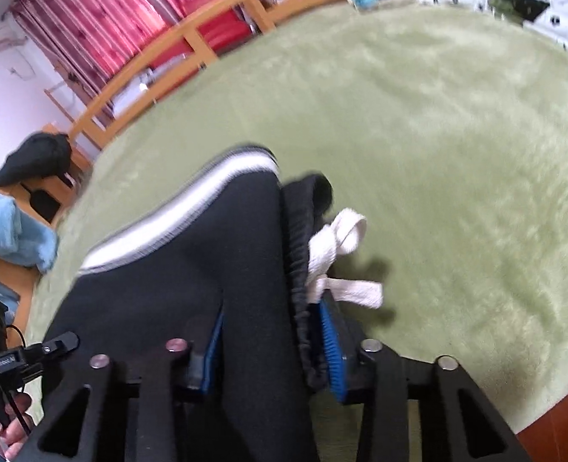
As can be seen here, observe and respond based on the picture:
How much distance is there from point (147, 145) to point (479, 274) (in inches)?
32.52

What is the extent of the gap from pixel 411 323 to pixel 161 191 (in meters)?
0.427

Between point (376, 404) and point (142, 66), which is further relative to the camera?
point (142, 66)

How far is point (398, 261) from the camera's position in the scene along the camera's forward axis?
17.0cm

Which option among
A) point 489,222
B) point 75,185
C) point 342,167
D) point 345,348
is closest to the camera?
point 345,348

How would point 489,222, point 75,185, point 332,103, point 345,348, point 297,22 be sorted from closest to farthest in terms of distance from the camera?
point 345,348, point 489,222, point 332,103, point 297,22, point 75,185

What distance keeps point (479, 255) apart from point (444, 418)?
0.440ft

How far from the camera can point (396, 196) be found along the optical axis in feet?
0.656

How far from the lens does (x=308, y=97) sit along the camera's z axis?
1.224 feet

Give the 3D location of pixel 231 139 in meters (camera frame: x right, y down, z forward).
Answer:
(-0.085, -0.151, 0.407)

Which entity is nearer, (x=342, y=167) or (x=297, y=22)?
(x=342, y=167)

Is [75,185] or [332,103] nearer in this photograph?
[332,103]

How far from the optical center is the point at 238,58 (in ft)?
2.534

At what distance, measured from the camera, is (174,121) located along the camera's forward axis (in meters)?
0.675

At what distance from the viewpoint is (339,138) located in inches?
10.90

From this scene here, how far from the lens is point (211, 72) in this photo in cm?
82.7

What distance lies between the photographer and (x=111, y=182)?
2.268 feet

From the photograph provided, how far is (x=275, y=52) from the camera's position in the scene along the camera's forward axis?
63.8cm

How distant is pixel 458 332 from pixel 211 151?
0.417 m

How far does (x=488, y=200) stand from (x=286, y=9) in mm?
1093

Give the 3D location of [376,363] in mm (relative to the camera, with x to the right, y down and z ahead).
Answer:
(28, 40, 68)

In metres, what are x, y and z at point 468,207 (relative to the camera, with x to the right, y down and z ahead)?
(0.139, -0.017, 0.162)

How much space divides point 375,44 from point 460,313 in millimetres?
500
